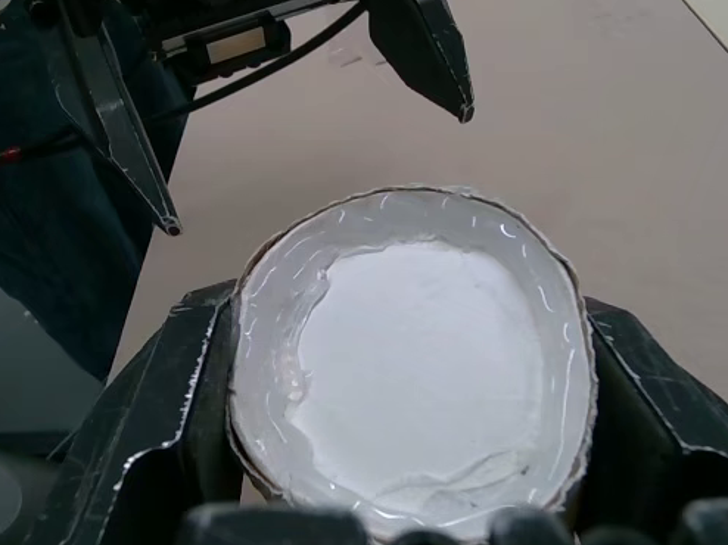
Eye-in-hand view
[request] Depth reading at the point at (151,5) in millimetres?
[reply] In camera coordinates, the point at (151,5) has a depth of 162mm.
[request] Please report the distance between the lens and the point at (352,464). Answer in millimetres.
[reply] The estimated depth of the point at (352,464) from the camera is 73mm.
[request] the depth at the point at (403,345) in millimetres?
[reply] Seen from the camera, the point at (403,345) lies at a depth of 82mm.
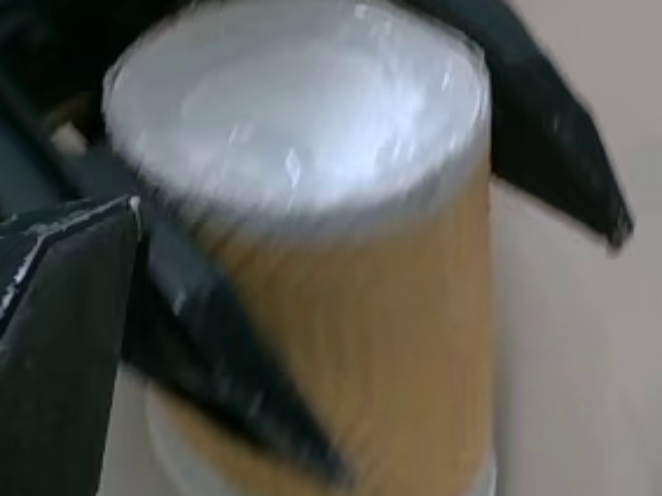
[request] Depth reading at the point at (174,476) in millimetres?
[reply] In camera coordinates, the point at (174,476) has a depth of 188mm.
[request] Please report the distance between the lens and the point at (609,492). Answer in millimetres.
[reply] The estimated depth of the point at (609,492) from the camera is 194mm.
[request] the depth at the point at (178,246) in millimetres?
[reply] Seen from the camera, the point at (178,246) lies at a depth of 118mm.
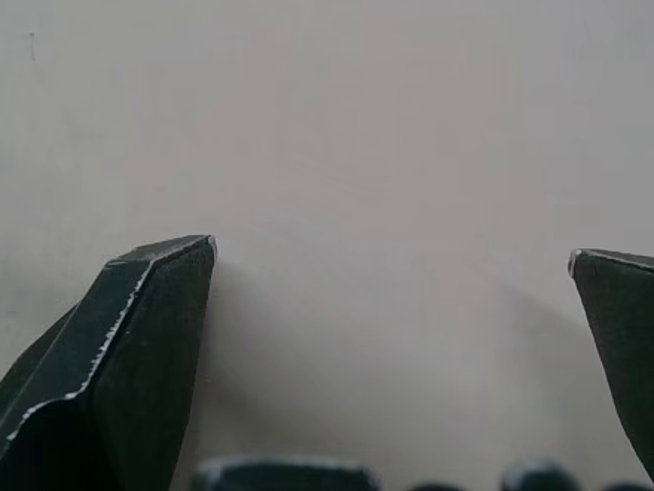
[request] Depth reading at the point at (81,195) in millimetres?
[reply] In camera coordinates, the point at (81,195) has a depth of 109mm.
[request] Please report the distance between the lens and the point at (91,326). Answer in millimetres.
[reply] The estimated depth of the point at (91,326) from the camera is 65mm.
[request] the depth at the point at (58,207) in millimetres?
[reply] Seen from the camera, the point at (58,207) lies at a depth of 107mm.
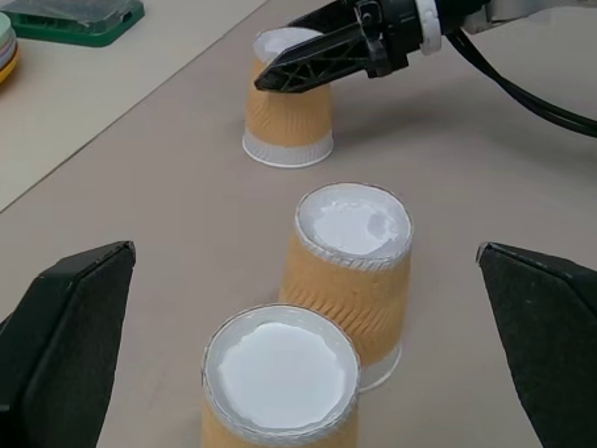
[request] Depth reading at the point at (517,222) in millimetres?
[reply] In camera coordinates, the point at (517,222) has a depth of 340mm.
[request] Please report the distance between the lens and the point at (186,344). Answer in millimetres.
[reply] The estimated depth of the point at (186,344) from the camera is 259mm.
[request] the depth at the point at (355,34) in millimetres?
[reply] Seen from the camera, the point at (355,34) lies at a depth of 315mm.
